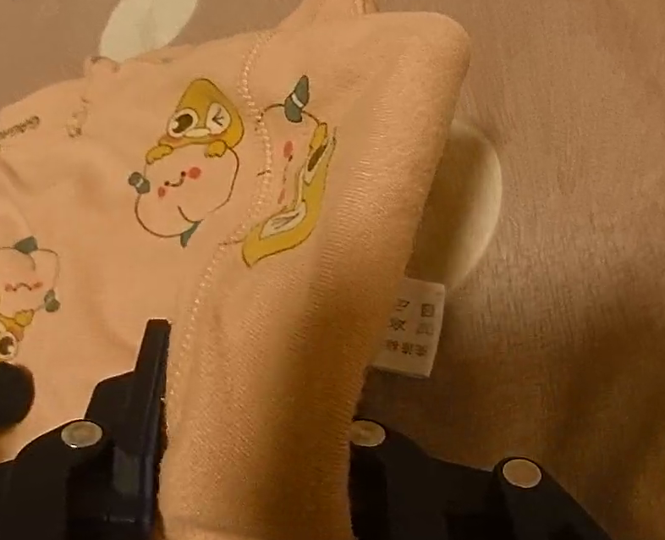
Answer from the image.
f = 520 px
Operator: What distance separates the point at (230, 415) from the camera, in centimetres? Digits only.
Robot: 8.1
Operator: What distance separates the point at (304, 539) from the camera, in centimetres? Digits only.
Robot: 7.6
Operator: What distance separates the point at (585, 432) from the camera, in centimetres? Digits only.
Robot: 9.9
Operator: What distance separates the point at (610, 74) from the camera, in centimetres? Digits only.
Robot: 13.6
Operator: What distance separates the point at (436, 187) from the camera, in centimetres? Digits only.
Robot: 13.7
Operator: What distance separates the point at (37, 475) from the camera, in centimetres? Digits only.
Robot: 6.4
